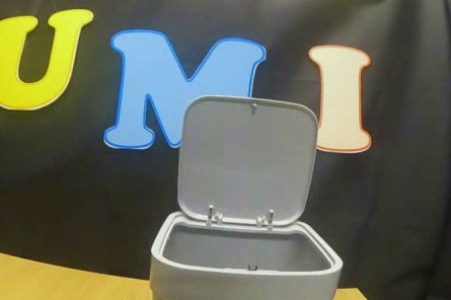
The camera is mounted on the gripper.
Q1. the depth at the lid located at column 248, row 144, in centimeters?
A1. 45.3

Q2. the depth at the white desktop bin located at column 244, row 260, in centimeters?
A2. 49.0

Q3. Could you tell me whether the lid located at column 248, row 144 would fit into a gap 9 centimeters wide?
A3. no

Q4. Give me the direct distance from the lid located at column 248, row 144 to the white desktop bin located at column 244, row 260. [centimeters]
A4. 20.5

